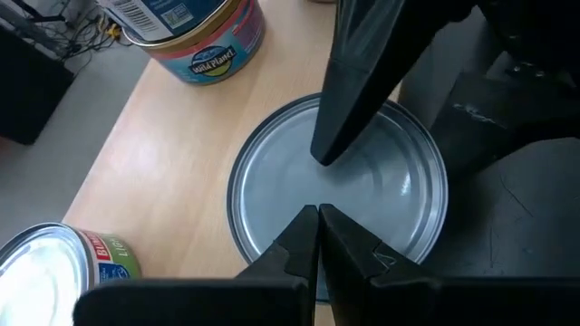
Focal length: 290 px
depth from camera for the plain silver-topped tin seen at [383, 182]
Roughly 5 inches
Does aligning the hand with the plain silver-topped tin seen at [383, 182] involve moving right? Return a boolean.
True
